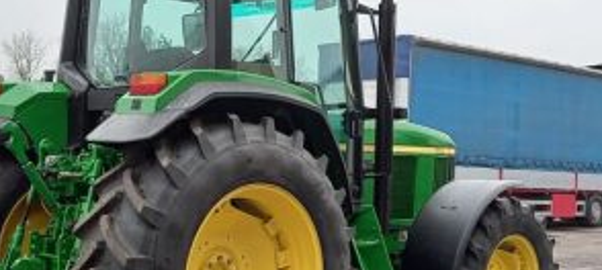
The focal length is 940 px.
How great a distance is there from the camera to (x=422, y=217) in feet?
20.5

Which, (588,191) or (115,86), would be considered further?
(588,191)

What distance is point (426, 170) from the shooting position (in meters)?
6.97

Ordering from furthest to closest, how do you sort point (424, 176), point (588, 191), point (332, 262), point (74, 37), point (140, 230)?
point (588, 191) → point (424, 176) → point (74, 37) → point (332, 262) → point (140, 230)

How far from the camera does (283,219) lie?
16.0 feet

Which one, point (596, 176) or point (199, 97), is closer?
point (199, 97)

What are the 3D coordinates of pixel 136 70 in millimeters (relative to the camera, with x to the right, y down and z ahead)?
(-954, -374, 5426)

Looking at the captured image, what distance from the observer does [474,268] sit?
19.7 feet

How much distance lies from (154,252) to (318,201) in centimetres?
104

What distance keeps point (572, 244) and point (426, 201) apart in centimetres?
1269

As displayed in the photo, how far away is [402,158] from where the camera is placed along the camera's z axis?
6.77 metres

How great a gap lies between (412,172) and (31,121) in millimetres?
2815

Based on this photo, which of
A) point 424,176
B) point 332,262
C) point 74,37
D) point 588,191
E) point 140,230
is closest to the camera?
point 140,230

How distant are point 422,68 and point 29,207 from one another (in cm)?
1305

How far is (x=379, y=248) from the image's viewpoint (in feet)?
18.4

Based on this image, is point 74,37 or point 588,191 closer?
point 74,37

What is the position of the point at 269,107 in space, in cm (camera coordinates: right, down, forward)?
(-17, -15, 497)

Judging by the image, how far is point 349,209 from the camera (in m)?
5.53

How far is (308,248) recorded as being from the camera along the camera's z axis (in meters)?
4.89

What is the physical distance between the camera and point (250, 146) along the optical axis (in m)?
4.54

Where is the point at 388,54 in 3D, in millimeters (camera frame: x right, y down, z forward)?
(544, -508, 6026)

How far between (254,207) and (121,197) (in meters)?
0.85

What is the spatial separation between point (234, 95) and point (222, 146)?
30 cm
